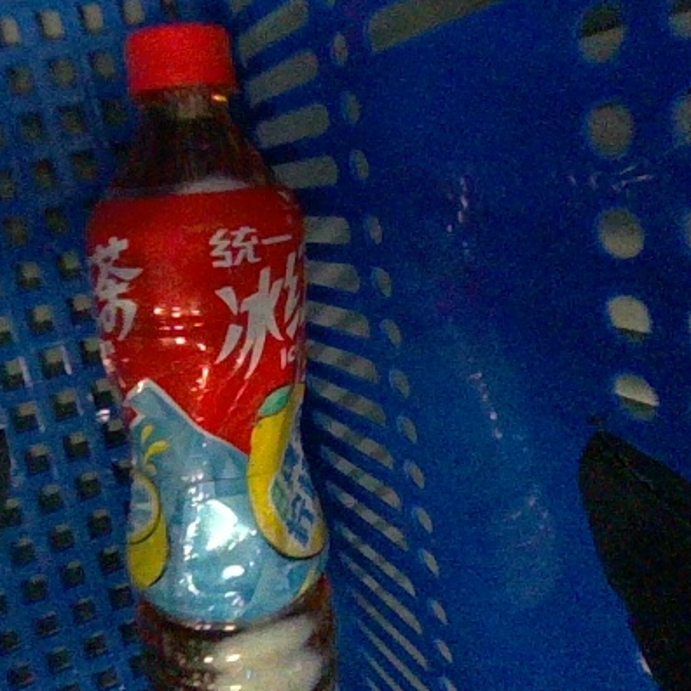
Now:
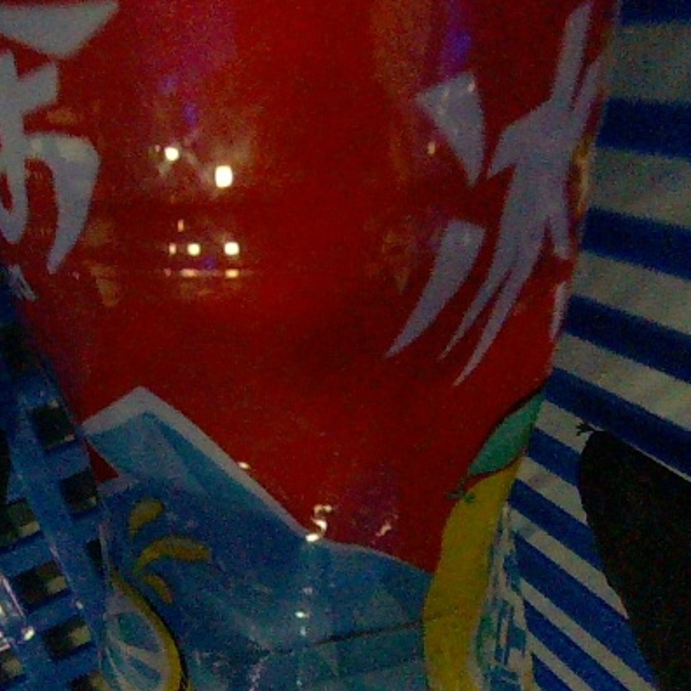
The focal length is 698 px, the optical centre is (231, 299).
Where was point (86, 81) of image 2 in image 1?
[134, 286]
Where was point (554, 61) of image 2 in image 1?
[260, 281]
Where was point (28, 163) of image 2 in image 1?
[116, 307]
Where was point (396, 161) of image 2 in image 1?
[215, 308]
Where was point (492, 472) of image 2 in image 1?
[268, 415]
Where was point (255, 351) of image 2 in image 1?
[179, 363]
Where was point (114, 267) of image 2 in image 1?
[141, 337]
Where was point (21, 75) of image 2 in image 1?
[117, 284]
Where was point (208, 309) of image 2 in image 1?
[165, 350]
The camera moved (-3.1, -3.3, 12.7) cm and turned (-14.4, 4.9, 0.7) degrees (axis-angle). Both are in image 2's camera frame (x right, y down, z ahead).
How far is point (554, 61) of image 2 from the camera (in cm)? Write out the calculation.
Same point in image 1: (260, 281)
Lens distortion: small
Corrected for the turn = (260, 281) rotated by (14.4, -4.9, -0.7) degrees = (199, 100)
Disparity in x = 199 - 554 = -355 px
Pixels from centre = 199 - 231 = -32 px
Depth = (focal length * move right - pixels from centre * move ahead) / disparity = (698 * (-3.1) - (-32) * 12.7) / (-355) = (-2163.8 - (-406.4)) / (-355) = -1757.4 / (-355) = 5.0 cm
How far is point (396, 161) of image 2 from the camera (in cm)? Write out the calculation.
Same point in image 1: (215, 308)
Lens distortion: small
Corrected for the turn = (215, 308) rotated by (14.4, -4.9, -0.7) degrees = (152, 129)
Disparity in x = 152 - 396 = -244 px
Pixels from centre = 152 - 231 = -79 px
Depth = (focal length * move right - pixels from centre * move ahead) / disparity = (698 * (-3.1) - (-79) * 12.7) / (-244) = (-2163.8 - (-1003.3)) / (-244) = -1160.5 / (-244) = 4.8 cm
